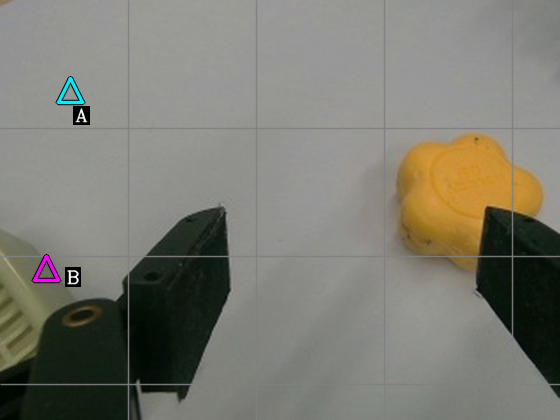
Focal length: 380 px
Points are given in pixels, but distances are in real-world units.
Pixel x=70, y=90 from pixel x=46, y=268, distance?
roughly 13.2 centimetres
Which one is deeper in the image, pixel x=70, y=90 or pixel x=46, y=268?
Pixel x=70, y=90, I'd say.
